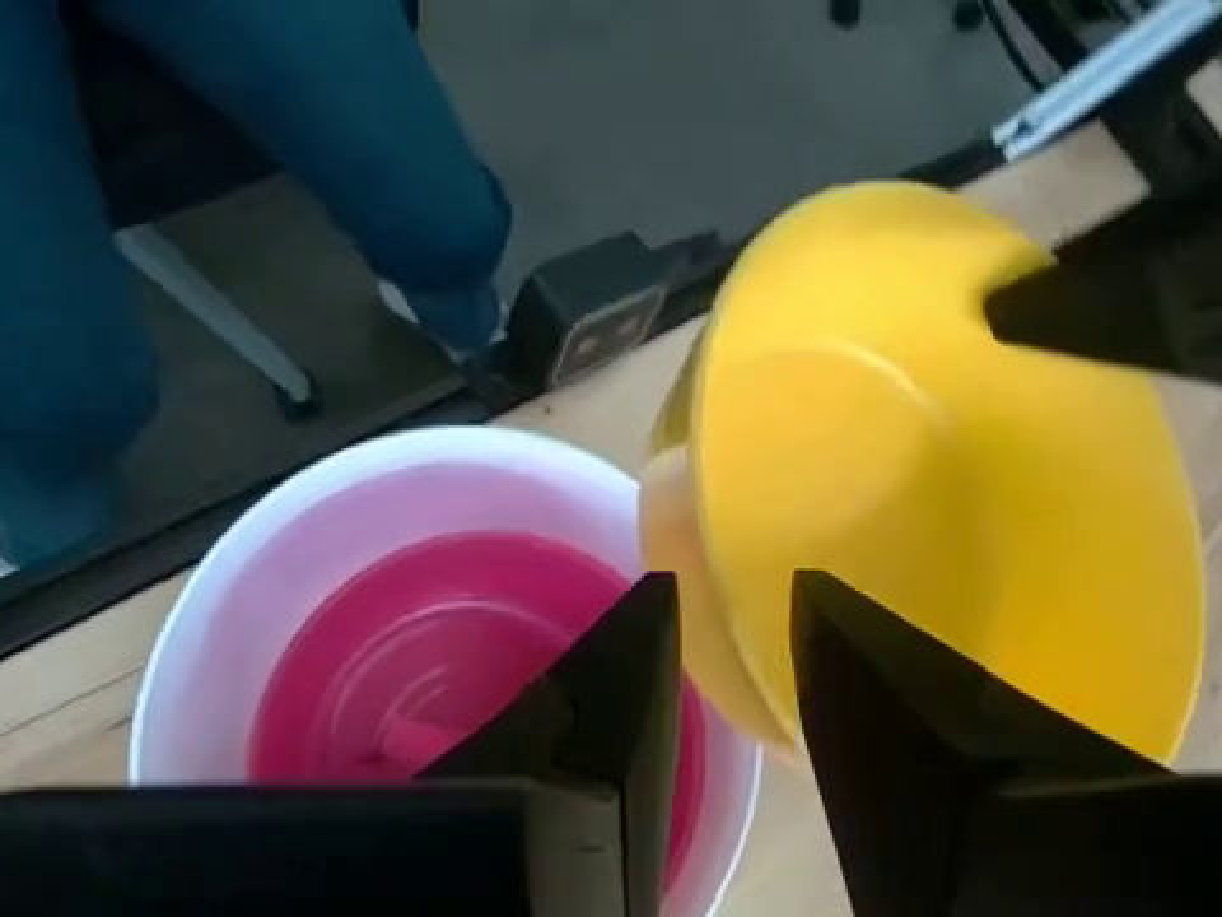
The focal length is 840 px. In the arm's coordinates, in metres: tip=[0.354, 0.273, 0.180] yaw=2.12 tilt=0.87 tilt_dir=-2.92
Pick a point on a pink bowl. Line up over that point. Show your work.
Pink bowl: pixel (400, 676)
Spot straight below the gripper: (489, 756)
Error right in the image ~ -0.031 m
Error up in the image ~ 0.020 m
Image right, in the arm's axes = (cos(yaw), sin(yaw)) = (cos(2.12), sin(2.12)) = (-0.522, 0.853)
Image up, in the arm's axes = (-sin(yaw), cos(yaw)) = (-0.853, -0.522)
Move = error right * image right + error up * image up = -0.031 * (-0.522, 0.853) + 0.020 * (-0.853, -0.522) = (-0.001, -0.037) m
Goal = tip + move = (0.354, 0.273) + (-0.001, -0.037) = (0.353, 0.236) m
Distance to move = sqrt((-0.001)**2 + (-0.037)**2) = 0.037 m
Lined up already (within 0.02 m)? 0.037 >= 0.02, so no
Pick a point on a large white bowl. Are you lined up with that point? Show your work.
Large white bowl: pixel (322, 497)
Spot straight below the gripper: (489, 756)
Error right in the image ~ -0.061 m
Error up in the image ~ 0.056 m
Image right, in the arm's axes = (cos(yaw), sin(yaw)) = (cos(2.12), sin(2.12)) = (-0.522, 0.853)
Image up, in the arm's axes = (-sin(yaw), cos(yaw)) = (-0.853, -0.522)
Move = error right * image right + error up * image up = -0.061 * (-0.522, 0.853) + 0.056 * (-0.853, -0.522) = (-0.016, -0.081) m
Goal = tip + move = (0.354, 0.273) + (-0.016, -0.081) = (0.338, 0.192) m
Distance to move = sqrt((-0.016)**2 + (-0.081)**2) = 0.083 m
Lined up (within 0.02 m)? 0.083 >= 0.02, so no
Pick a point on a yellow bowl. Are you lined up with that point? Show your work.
Yellow bowl: pixel (933, 485)
Spot straight below the gripper: (489, 756)
Error right in the image ~ 0.075 m
Error up in the image ~ 0.049 m
Image right, in the arm's axes = (cos(yaw), sin(yaw)) = (cos(2.12), sin(2.12)) = (-0.522, 0.853)
Image up, in the arm's axes = (-sin(yaw), cos(yaw)) = (-0.853, -0.522)
Move = error right * image right + error up * image up = 0.075 * (-0.522, 0.853) + 0.049 * (-0.853, -0.522) = (-0.081, 0.038) m
Goal = tip + move = (0.354, 0.273) + (-0.081, 0.038) = (0.273, 0.311) m
Distance to move = sqrt((-0.081)**2 + 0.038**2) = 0.089 m
Lined up (within 0.02 m)? 0.089 >= 0.02, so no
